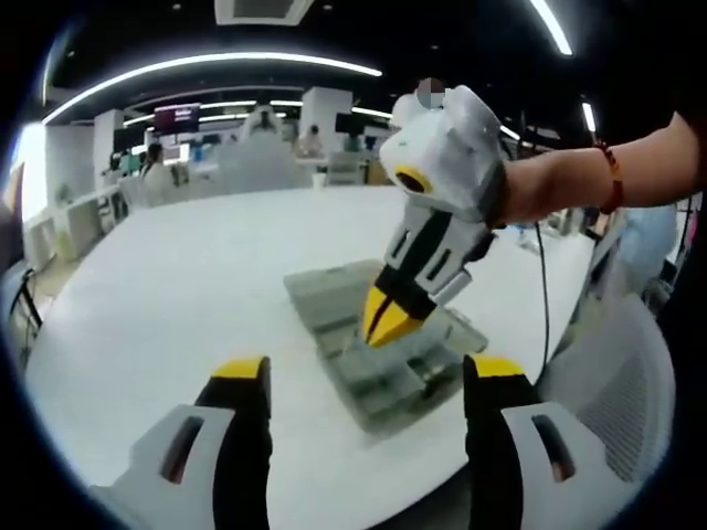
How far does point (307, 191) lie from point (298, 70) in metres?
4.071

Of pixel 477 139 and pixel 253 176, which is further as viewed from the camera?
pixel 253 176

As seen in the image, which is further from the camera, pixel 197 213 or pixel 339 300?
pixel 197 213

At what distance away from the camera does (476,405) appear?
7.3 cm

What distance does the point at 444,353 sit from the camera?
215 mm

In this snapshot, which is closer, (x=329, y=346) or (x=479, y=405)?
(x=479, y=405)

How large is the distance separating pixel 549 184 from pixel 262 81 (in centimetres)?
513.6

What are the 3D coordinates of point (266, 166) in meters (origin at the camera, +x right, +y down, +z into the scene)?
(-0.512, -0.487, 1.106)

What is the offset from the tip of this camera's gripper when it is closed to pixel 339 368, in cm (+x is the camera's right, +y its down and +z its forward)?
(-1.9, 5.1, 7.4)

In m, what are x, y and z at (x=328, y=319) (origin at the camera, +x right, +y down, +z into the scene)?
(-0.040, 0.072, 0.266)

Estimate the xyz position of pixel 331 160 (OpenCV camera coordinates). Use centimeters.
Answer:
(-41.9, -130.2, 294.2)

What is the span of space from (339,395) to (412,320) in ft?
0.397

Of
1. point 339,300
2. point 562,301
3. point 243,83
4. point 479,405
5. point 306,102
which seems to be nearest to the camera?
point 479,405

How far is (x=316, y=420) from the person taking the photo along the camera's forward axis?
0.183m

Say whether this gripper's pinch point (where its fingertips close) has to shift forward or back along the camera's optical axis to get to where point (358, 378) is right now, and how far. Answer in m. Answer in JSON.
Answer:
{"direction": "forward", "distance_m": 0.064}

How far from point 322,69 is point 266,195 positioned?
4065 mm

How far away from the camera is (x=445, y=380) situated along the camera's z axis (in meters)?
0.200

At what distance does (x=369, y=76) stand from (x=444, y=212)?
502.1cm

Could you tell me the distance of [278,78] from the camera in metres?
3.429

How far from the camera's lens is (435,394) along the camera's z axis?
216 millimetres

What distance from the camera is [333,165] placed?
2.964m

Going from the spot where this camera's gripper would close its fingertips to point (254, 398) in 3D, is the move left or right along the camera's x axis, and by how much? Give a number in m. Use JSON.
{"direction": "left", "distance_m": 0.036}

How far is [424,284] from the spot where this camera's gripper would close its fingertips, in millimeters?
69

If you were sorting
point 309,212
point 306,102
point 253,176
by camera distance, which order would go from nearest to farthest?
point 309,212, point 253,176, point 306,102

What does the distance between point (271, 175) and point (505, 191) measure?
121.4 cm

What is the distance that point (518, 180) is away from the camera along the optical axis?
0.495 ft

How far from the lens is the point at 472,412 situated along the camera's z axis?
0.244 feet
